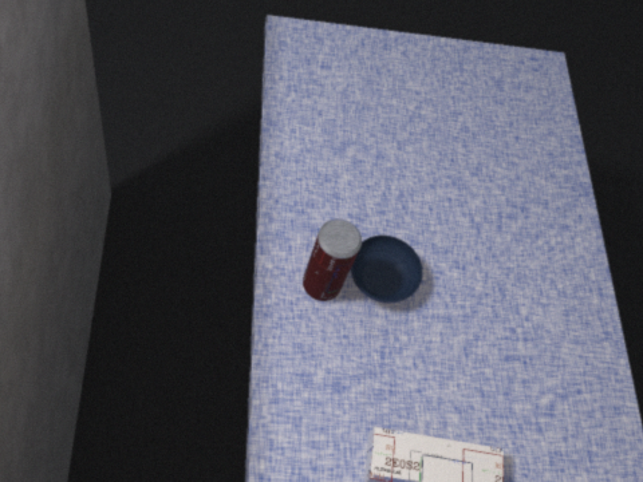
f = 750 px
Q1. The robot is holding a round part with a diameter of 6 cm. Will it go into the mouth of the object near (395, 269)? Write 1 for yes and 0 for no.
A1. 1

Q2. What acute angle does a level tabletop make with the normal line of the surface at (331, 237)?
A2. 89 degrees

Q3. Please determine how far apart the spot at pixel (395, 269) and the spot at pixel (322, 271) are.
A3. 15 cm

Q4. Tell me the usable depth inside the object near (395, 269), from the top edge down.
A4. 3 cm

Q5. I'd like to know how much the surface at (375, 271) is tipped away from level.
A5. 0 degrees

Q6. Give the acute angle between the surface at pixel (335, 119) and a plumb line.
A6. 90 degrees

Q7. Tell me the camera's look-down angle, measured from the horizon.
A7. 60 degrees

